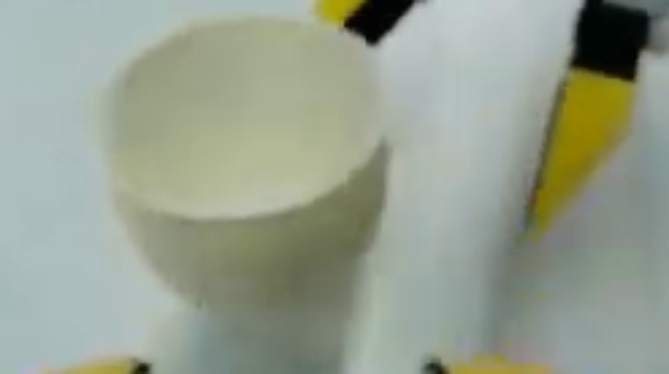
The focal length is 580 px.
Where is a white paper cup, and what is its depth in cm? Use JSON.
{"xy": [247, 155], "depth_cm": 13.9}
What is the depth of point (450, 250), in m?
0.235
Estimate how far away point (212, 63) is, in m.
0.157
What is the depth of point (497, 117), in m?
0.287
